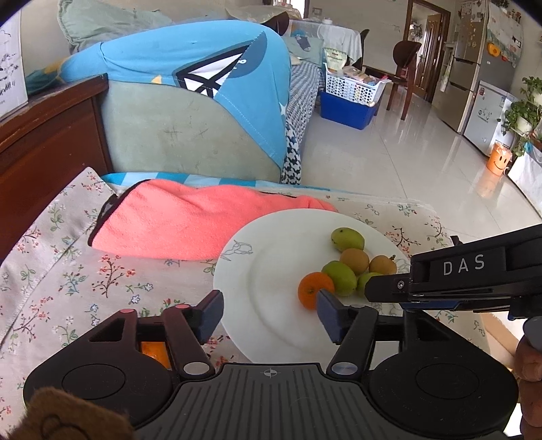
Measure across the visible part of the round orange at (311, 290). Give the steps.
Physical size ≈ 3.2 cm
Opposite edges: (300, 301), (328, 276)
Apparent size = √((328 − 300)² + (301 − 276)²) = 38 px
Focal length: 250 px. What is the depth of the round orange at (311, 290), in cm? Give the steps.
Depth = focal length × physical size ÷ apparent size = 250 × 3.2 ÷ 38 = 21.1 cm
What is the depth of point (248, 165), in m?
0.376
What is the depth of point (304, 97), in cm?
84.3
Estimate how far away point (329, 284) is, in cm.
20.5
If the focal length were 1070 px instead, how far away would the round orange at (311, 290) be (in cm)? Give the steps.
Depth = focal length × physical size ÷ apparent size = 1070 × 3.2 ÷ 38 = 90.1 cm
